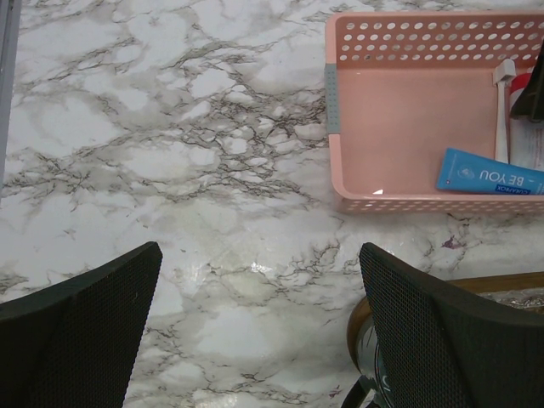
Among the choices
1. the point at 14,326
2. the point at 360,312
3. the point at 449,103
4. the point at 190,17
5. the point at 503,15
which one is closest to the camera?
the point at 14,326

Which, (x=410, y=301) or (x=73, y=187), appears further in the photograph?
(x=73, y=187)

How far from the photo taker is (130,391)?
1.109 feet

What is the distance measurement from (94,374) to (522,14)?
1.552 ft

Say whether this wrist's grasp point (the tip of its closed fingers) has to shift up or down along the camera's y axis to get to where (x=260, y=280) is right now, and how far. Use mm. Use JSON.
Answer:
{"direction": "down", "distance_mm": 60}

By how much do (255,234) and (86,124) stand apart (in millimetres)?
261

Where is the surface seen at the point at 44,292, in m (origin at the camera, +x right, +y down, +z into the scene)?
(-0.063, 0.023, 0.090)

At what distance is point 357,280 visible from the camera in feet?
1.184

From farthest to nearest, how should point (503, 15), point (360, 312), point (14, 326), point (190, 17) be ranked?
point (190, 17), point (503, 15), point (360, 312), point (14, 326)

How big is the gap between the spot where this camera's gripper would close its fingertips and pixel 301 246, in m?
0.227

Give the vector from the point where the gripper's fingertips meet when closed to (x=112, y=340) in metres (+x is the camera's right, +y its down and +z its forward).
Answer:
(-0.045, 0.024, -0.043)

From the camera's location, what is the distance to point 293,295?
0.359 metres

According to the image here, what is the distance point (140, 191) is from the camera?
1.296 feet

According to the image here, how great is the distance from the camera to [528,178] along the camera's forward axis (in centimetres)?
34.5

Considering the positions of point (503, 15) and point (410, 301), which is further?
point (503, 15)

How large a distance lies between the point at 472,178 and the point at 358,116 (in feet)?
0.482

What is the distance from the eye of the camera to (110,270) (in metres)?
0.108

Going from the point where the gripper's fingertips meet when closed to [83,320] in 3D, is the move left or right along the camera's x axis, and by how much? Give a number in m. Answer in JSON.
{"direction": "left", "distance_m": 0.046}

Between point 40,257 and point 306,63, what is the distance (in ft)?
1.313

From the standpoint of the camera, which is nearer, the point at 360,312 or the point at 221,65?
the point at 360,312

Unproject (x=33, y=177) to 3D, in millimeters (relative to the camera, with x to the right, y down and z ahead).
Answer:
(-296, -38, 404)

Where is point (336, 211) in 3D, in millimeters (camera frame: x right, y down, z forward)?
(70, 3, 382)

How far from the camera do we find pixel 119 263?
115 millimetres

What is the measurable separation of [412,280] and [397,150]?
0.329 meters

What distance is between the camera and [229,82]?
1.416 feet

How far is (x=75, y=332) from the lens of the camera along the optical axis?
0.086 metres

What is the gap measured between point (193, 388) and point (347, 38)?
415mm
